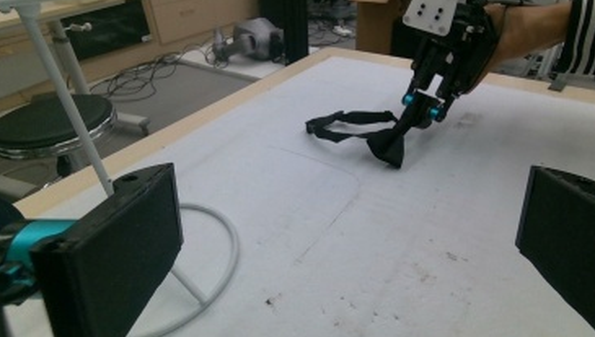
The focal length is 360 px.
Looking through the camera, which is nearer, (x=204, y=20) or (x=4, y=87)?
(x=4, y=87)

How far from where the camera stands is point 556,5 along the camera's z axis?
35.6 cm

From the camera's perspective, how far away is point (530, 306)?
23.8 cm

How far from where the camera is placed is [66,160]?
3.391 feet

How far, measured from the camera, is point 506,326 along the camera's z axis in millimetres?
228

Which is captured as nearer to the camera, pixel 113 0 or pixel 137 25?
pixel 113 0

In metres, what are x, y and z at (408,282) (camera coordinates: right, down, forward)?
(0.083, 0.085, 0.261)

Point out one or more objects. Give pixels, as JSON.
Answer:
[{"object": "tie", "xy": [367, 132]}]

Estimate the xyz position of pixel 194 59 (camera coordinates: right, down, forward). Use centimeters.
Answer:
(-75.6, -80.9, 262.8)

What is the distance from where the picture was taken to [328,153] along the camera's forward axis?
40.7 cm

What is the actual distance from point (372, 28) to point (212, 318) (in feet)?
7.57

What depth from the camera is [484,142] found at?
40.9 cm

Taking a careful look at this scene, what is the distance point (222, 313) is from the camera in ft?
0.82

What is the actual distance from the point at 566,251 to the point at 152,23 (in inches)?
119.90

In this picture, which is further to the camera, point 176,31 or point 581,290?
point 176,31

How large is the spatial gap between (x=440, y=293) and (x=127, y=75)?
2.69 metres

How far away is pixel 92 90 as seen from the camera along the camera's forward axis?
232.5cm

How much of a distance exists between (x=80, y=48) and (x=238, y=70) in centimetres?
104.8
